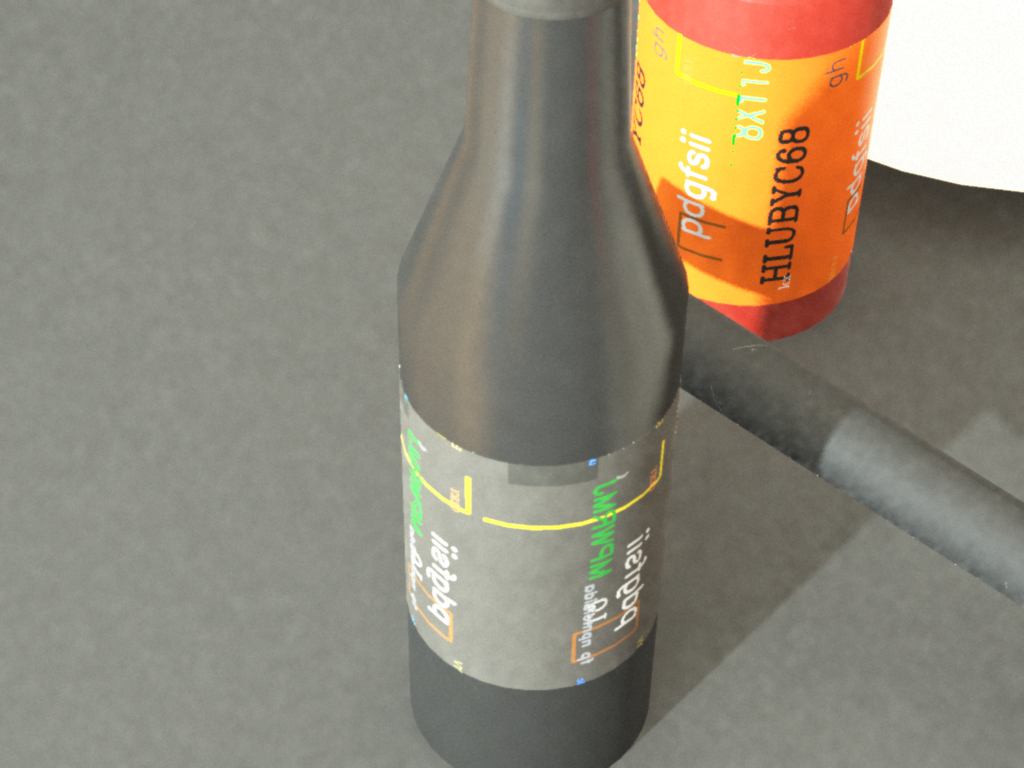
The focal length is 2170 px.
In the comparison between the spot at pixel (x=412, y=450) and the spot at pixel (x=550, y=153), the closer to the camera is the spot at pixel (x=550, y=153).
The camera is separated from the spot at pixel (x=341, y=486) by twenty-three inches.
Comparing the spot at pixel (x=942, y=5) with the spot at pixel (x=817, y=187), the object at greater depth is the spot at pixel (x=942, y=5).
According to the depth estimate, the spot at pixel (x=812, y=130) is twenty-three inches from the camera.
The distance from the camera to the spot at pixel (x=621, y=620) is nineteen inches.
